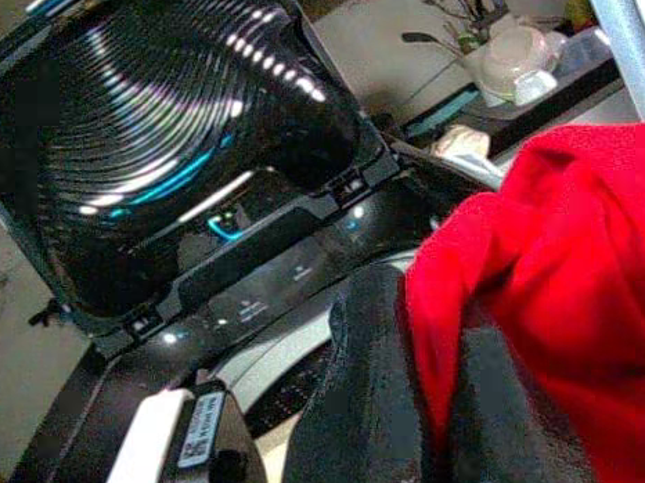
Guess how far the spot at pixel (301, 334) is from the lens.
81.3 centimeters

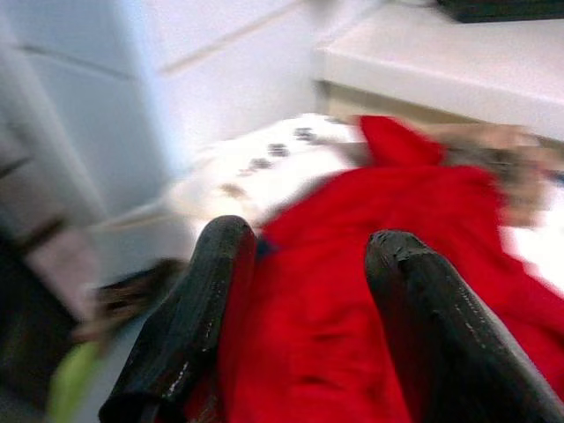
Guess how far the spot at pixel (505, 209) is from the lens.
20.9 centimeters

